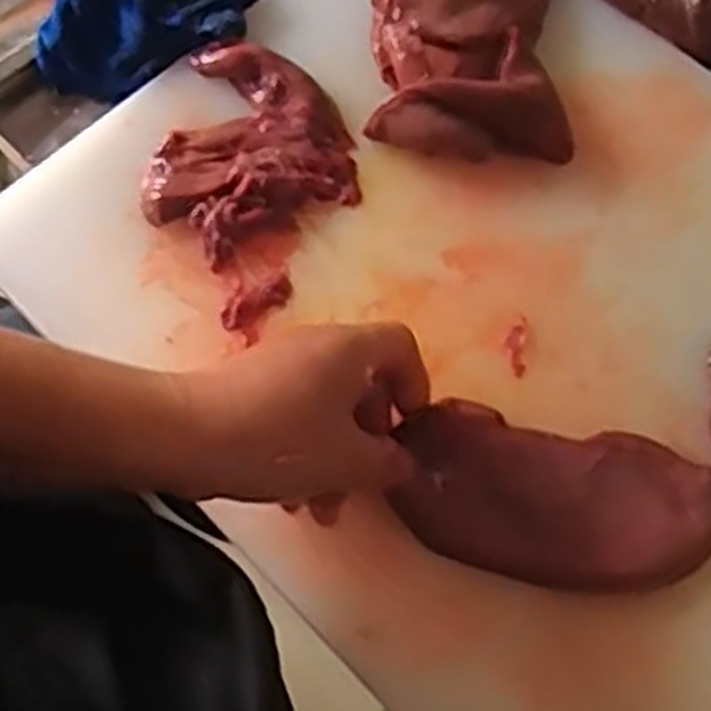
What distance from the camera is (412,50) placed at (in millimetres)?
576

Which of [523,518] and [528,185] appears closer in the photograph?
[523,518]

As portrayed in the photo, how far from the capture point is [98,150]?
55.6 centimetres

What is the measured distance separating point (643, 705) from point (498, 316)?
19.5 cm

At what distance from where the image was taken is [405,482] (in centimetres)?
49.1

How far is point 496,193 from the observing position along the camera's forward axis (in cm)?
56.7

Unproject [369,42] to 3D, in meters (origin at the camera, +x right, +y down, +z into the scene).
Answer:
(0.008, -0.188, 0.588)

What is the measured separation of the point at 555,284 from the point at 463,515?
142mm

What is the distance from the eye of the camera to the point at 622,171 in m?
0.583

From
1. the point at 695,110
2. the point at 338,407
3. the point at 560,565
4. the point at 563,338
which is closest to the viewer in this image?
the point at 338,407

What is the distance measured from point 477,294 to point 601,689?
200mm

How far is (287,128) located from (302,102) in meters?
0.018

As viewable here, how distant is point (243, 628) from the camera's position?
59.0 cm

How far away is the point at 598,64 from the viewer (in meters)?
0.604

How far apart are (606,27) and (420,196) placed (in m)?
0.168

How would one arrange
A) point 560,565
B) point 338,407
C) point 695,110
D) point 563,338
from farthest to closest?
point 695,110, point 563,338, point 560,565, point 338,407

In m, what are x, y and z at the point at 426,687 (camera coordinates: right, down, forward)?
(0.031, 0.146, 0.474)

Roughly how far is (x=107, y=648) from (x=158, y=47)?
338 millimetres

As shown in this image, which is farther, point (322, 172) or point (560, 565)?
point (322, 172)

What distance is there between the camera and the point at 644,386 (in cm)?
53.9

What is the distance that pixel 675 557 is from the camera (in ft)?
1.646

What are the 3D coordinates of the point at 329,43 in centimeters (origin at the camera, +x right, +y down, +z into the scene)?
(-1.6, -18.8, 59.0)

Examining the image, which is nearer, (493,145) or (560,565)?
(560,565)
